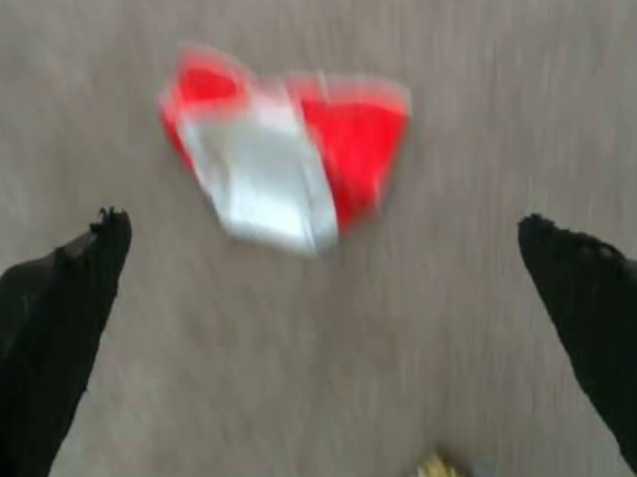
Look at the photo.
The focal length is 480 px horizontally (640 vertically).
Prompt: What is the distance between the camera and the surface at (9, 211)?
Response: Approximately 34.4 cm.

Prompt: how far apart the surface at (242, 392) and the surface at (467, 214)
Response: 16.5 cm or so.

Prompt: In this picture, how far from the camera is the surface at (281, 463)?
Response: 28.7 cm from the camera.

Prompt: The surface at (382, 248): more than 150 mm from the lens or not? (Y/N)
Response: Y.

